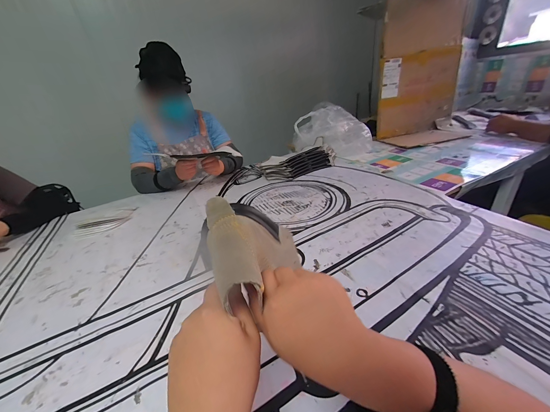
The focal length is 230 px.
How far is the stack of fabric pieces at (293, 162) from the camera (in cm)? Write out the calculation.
Opposite edges: (266, 179), (331, 148)
Physical size ≈ 31.2 cm
Size in pixels = √((331 - 266)² + (179 - 148)²) = 72 px
Depth = focal length × physical size / size in pixels = 230 × 31.2 / 72 = 99.7 cm
